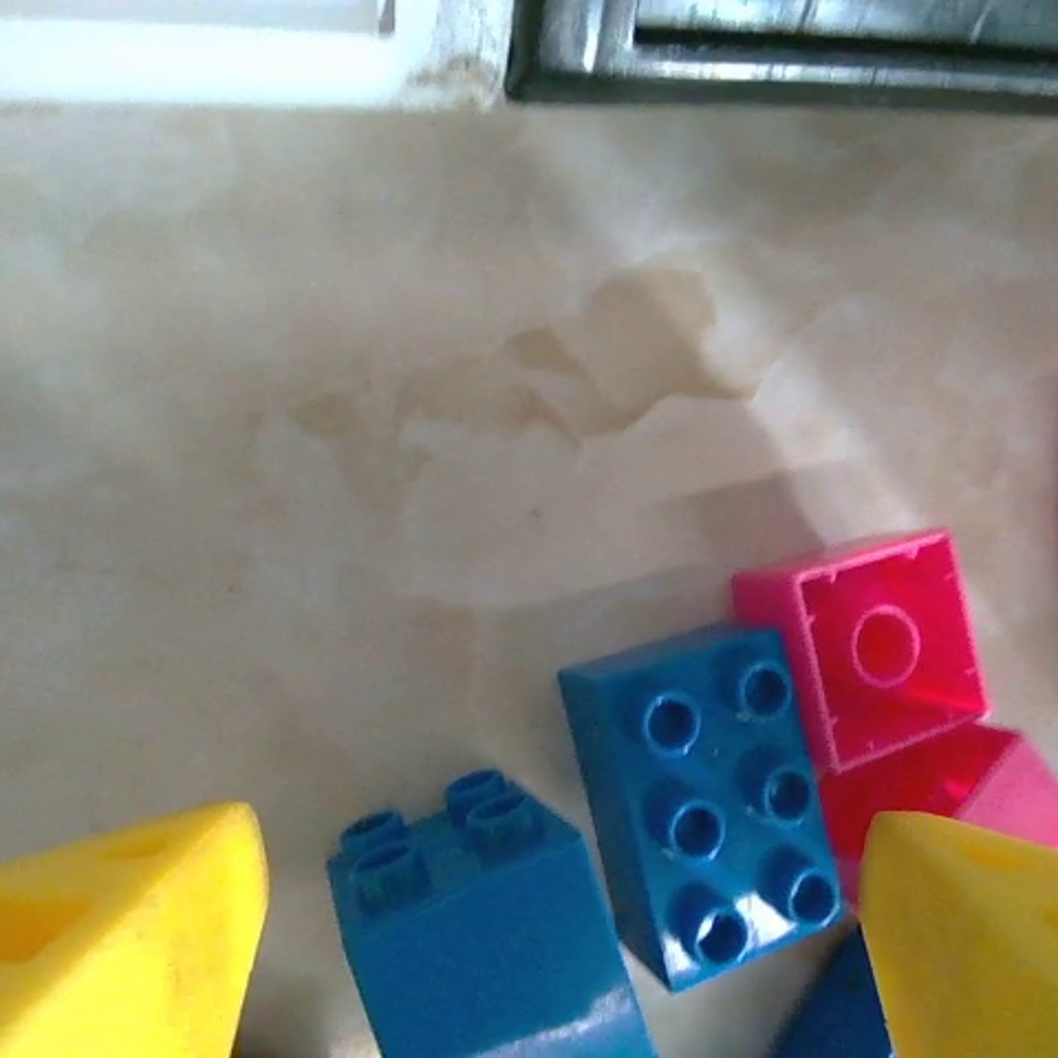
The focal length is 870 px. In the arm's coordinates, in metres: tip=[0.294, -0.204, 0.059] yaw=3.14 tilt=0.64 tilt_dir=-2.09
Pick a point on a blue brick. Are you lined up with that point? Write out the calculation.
Blue brick: pixel (470, 909)
Where the gripper would land if it went straight down: (504, 810)
Error right in the picture ≈ -0.006 m
Error up in the picture ≈ -0.009 m
Picture right, in the arm's axes = (cos(yaw), sin(yaw)) = (cos(3.14), sin(3.14)) = (-1.000, 0.002)
Picture up, in the arm's axes = (-sin(yaw), cos(yaw)) = (-0.002, -1.000)
Move = error right * picture right + error up * picture up = -0.006 * (-1.000, 0.002) + (-0.009) * (-0.002, -1.000) = (0.006, 0.009) m
New position = tip + move = (0.294, -0.204) + (0.006, 0.009) = (0.300, -0.195) m
Length of the move = sqrt(0.006^2 + 0.009^2) = 0.011 m
Lined up (within 0.02 m)? 0.011 < 0.02, so yes
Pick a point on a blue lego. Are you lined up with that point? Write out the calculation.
Blue lego: pixel (686, 728)
Where the gripper would land if it went straight down: (504, 810)
Error right in the picture ≈ 0.028 m
Error up in the picture ≈ 0.010 m
Picture right, in the arm's axes = (cos(yaw), sin(yaw)) = (cos(3.14), sin(3.14)) = (-1.000, 0.002)
Picture up, in the arm's axes = (-sin(yaw), cos(yaw)) = (-0.002, -1.000)
Move = error right * picture right + error up * picture up = 0.028 * (-1.000, 0.002) + 0.010 * (-0.002, -1.000) = (-0.028, -0.010) m
New position = tip + move = (0.294, -0.204) + (-0.028, -0.010) = (0.266, -0.214) m
Length of the move = sqrt((-0.028)^2 + (-0.010)^2) = 0.030 m
Lined up (within 0.02 m)? 0.030 >= 0.02, so no
